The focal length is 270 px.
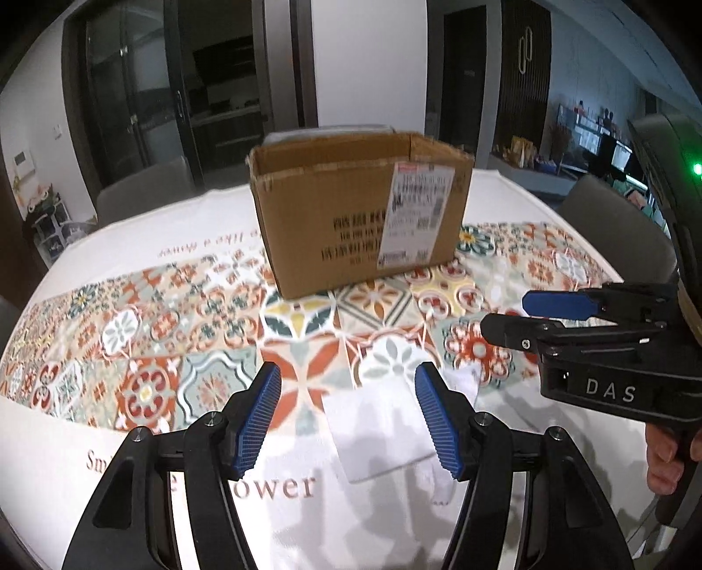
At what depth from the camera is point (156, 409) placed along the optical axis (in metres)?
0.208

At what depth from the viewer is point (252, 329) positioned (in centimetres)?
28.1

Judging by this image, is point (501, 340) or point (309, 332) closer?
point (501, 340)

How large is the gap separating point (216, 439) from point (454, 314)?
0.272 meters

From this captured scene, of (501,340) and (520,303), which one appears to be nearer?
(501,340)

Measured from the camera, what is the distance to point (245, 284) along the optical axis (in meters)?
0.333

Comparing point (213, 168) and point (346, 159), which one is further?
point (213, 168)

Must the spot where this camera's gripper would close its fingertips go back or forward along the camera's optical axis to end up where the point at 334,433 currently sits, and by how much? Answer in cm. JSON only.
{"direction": "forward", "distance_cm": 7.0}

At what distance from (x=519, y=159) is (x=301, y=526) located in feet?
8.615

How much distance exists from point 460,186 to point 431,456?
0.874 feet

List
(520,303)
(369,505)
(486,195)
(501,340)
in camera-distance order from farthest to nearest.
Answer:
(486,195)
(520,303)
(369,505)
(501,340)

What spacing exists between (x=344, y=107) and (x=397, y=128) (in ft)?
1.017

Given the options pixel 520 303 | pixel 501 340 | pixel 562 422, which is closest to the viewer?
pixel 501 340

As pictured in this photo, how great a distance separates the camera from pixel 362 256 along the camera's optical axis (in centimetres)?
29.0

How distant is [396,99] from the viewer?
1102mm

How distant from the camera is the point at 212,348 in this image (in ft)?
0.863

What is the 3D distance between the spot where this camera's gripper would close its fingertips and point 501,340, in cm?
8.6

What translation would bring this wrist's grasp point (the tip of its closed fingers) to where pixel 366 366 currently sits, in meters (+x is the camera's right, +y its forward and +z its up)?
(0.018, 0.116, -0.029)

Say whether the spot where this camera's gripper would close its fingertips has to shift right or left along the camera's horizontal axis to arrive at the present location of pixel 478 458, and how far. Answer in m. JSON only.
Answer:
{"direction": "right", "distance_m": 0.038}

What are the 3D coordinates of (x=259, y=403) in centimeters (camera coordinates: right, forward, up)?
(-3.3, 9.0, -3.9)

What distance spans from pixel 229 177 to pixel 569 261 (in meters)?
3.045

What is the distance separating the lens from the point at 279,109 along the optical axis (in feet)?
3.962

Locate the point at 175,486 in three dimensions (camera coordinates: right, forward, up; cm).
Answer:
(-15.1, 15.6, -16.5)

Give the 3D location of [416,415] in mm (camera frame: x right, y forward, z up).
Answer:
(58, 208, -100)

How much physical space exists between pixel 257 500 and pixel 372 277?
0.861 feet

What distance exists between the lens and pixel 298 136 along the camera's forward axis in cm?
59.0

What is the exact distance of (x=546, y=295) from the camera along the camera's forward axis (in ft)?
0.469
